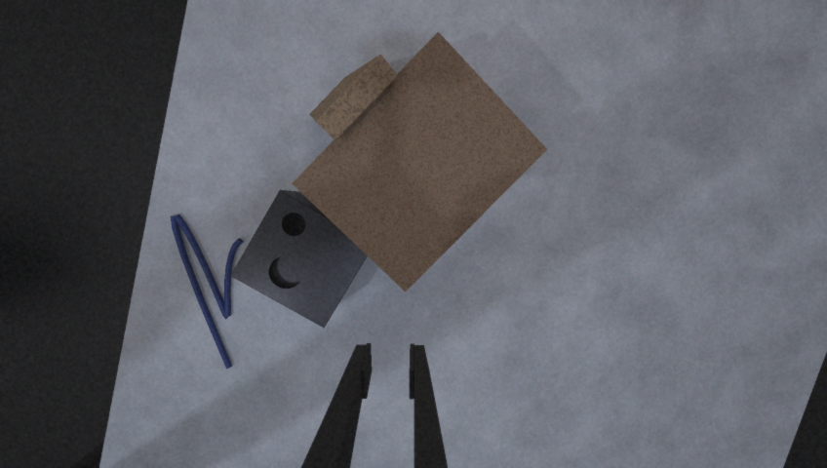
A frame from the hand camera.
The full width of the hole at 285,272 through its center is 2.9cm.
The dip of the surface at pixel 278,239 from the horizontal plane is 0 deg.
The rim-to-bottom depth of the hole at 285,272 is 0.9cm.
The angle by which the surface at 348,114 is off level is 21 deg.
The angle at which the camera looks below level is 84 deg.
